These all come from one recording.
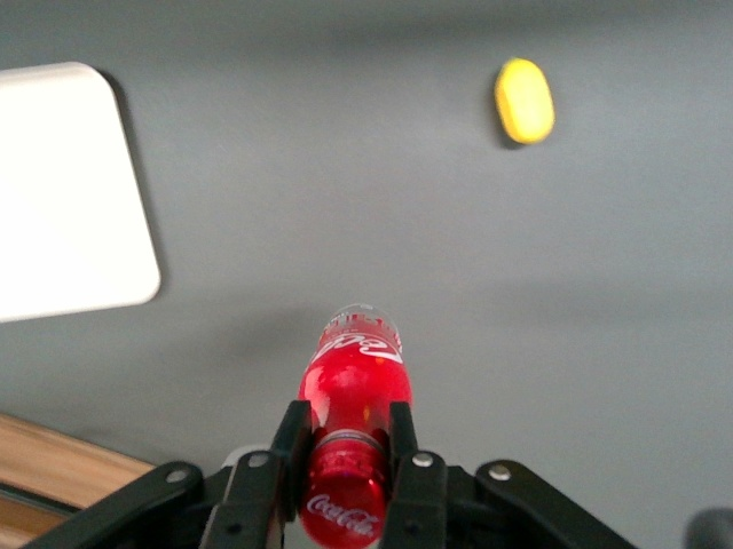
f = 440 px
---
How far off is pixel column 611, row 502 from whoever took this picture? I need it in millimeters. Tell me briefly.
Seen from the camera, pixel column 611, row 502 lies at a depth of 623 millimetres.
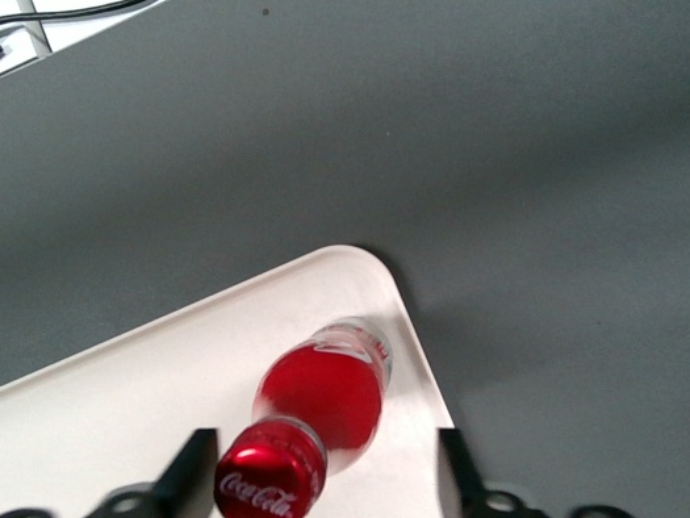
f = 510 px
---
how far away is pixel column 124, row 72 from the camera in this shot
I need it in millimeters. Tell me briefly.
From the lens, pixel column 124, row 72 is about 329 millimetres away.
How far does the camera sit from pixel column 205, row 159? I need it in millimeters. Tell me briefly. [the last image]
Pixel column 205, row 159 has a depth from the camera of 323 millimetres.
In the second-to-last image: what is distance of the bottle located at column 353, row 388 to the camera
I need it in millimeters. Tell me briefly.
The bottle located at column 353, row 388 lies at roughly 160 millimetres from the camera.
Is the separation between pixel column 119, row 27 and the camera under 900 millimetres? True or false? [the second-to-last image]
true
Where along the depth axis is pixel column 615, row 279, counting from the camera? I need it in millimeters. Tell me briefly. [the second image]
Looking through the camera, pixel column 615, row 279 is about 296 millimetres away.
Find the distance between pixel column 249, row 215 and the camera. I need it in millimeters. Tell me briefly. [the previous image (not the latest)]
The depth of pixel column 249, row 215 is 512 millimetres.
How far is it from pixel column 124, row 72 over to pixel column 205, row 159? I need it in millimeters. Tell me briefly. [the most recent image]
Pixel column 124, row 72 and pixel column 205, row 159 are 79 millimetres apart.
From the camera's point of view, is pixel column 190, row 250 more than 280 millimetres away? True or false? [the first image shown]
true
